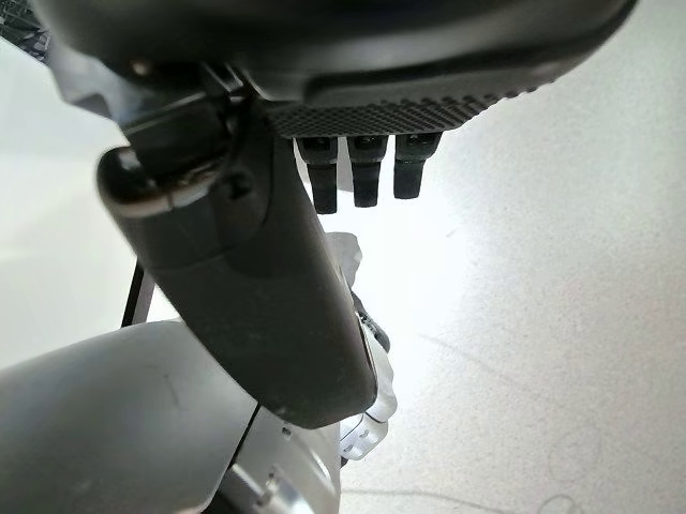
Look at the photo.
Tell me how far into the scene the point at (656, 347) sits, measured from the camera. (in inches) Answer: 23.9 inches
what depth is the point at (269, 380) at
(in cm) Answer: 7.5 centimeters
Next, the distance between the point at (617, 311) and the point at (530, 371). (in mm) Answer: 201 millimeters
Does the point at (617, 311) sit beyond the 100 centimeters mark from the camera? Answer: no
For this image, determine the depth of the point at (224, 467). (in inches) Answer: 4.4 inches
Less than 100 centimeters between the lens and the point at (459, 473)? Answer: yes
